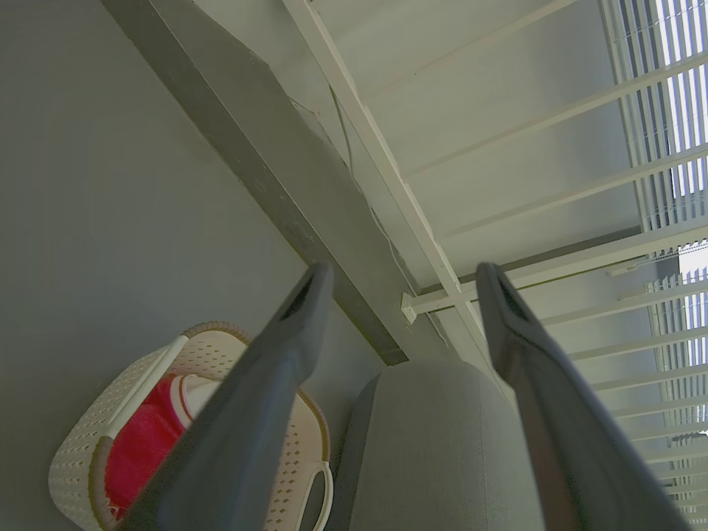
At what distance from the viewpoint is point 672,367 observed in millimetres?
1026

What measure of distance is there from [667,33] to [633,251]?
46.8cm

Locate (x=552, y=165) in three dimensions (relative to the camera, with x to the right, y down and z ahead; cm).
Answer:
(54.6, -27.6, 92.7)

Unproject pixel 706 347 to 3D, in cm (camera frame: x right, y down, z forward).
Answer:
(105.7, 25.1, 94.9)

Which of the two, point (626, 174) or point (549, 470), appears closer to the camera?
point (549, 470)

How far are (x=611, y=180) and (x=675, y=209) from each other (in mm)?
231

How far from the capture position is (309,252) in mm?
815

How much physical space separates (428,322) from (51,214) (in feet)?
3.28

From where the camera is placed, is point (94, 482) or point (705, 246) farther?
point (705, 246)

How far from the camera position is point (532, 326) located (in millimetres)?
76

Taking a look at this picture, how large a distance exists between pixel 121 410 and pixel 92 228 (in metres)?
0.26

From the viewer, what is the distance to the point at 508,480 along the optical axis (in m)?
0.56

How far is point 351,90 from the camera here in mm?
705

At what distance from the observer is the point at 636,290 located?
36.79 inches

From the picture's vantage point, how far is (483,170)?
98.8cm

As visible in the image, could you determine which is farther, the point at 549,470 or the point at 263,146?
the point at 263,146

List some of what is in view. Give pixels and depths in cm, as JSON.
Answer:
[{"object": "basket", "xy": [79, 461], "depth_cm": 31.9}]

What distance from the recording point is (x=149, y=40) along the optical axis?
1.954 ft
